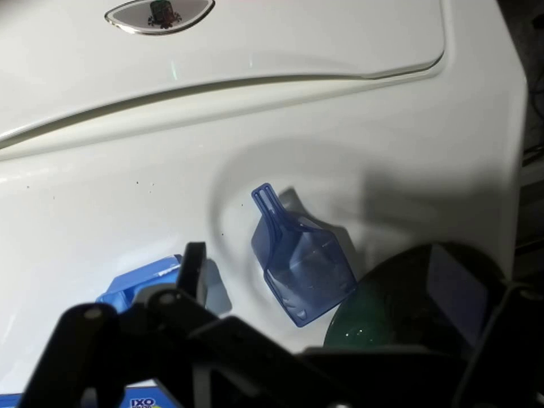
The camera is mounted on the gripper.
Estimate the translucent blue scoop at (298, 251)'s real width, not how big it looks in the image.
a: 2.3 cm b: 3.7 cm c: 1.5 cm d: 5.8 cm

d: 5.8 cm

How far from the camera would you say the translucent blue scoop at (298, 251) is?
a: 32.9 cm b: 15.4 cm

a: 32.9 cm

